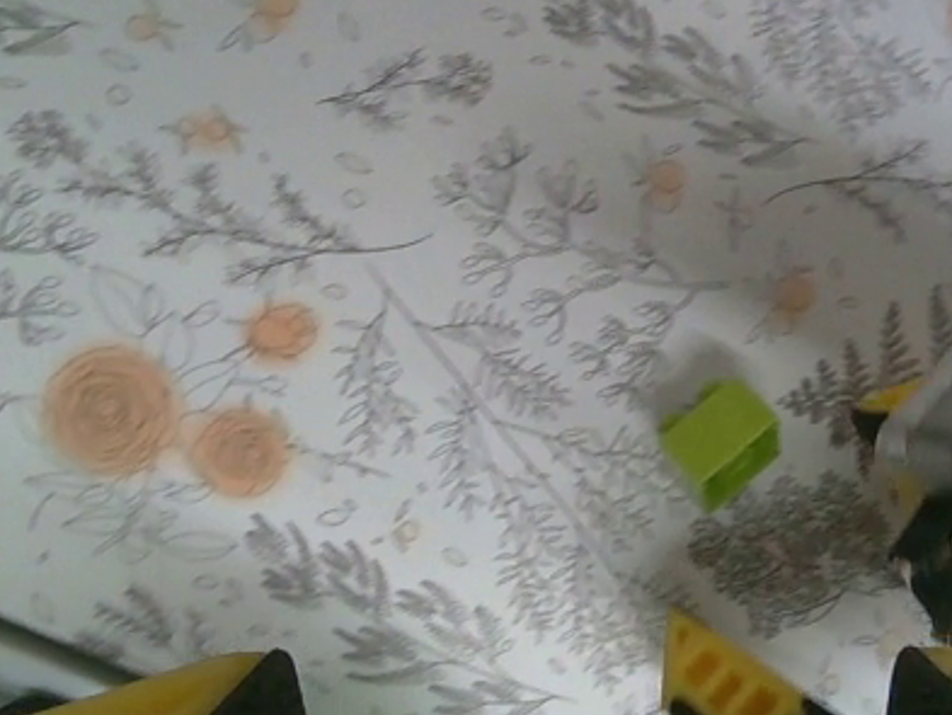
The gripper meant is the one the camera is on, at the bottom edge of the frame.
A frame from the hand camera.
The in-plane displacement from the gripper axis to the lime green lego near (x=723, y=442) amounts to 4.0 cm right and 7.4 cm down.
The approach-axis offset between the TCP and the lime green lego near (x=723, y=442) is 16.9 cm.
